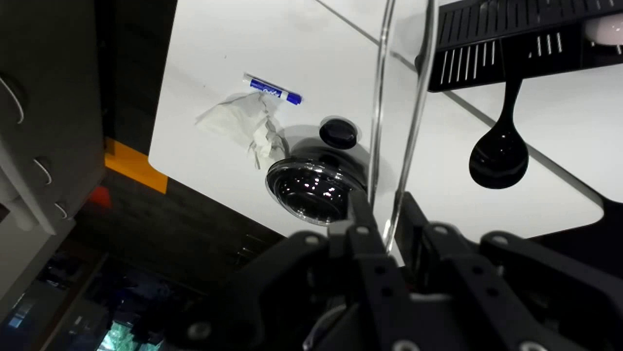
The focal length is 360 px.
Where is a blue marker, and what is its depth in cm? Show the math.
Location: (256, 83)
Edge pixels: (242, 77), (301, 101)
Apparent span = √((301 - 242)² + (101 - 77)²) = 64 px
True span ≈ 12.2 cm
Depth = focal length · true span / apparent span = 360 · 12.2 / 64 = 68.6 cm
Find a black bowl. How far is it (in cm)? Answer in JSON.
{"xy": [312, 179], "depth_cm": 74.2}
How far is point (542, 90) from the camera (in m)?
0.53
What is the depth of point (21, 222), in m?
2.25
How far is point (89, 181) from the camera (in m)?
2.52
